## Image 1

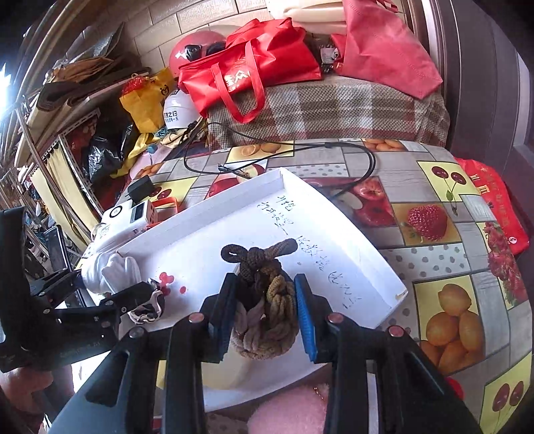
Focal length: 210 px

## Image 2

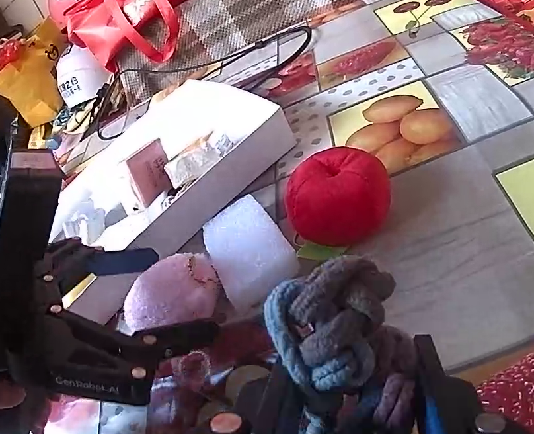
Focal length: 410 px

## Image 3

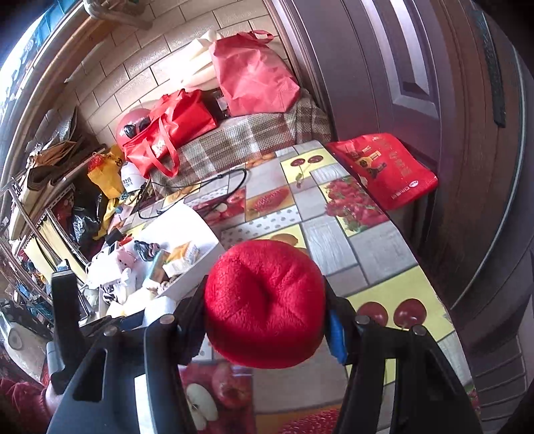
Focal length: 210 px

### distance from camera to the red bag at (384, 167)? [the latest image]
523 mm

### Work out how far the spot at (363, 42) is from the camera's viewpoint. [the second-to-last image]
476 mm

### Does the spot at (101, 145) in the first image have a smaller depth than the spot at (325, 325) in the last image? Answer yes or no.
no

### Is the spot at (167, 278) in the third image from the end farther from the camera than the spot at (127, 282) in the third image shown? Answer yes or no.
no

